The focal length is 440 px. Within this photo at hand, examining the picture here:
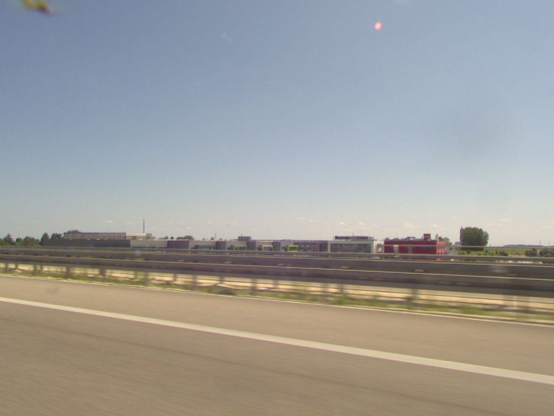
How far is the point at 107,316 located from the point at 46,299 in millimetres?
3052

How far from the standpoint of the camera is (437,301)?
10408 mm

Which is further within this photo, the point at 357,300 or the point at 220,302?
the point at 357,300

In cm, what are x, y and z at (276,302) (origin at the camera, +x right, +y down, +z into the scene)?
(-1, 198, 955)

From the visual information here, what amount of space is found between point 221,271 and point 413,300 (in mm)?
4815

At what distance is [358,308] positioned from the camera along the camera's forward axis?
9047mm

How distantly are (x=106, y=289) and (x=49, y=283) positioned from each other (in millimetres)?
2584

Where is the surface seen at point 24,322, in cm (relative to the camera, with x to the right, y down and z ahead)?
(-430, 188, 743)

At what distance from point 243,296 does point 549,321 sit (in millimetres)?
6564

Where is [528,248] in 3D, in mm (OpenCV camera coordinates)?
(11083, 1736, 19476)

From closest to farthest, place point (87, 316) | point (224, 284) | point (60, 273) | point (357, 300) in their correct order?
point (87, 316) → point (357, 300) → point (224, 284) → point (60, 273)

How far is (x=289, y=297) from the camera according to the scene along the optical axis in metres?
11.2

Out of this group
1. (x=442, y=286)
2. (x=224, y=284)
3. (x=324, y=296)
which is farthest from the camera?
(x=224, y=284)

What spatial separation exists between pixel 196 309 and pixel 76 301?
302 cm

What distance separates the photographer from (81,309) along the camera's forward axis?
8774 mm

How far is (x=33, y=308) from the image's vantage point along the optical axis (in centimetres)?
881

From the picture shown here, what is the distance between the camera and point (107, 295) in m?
10.8

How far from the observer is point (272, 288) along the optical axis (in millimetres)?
12933

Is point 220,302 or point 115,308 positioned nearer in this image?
point 115,308

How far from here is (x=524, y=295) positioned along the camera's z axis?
7761 mm

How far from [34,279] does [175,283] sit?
464 centimetres

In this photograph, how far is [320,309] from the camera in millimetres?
8771

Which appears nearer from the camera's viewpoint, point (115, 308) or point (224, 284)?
point (115, 308)
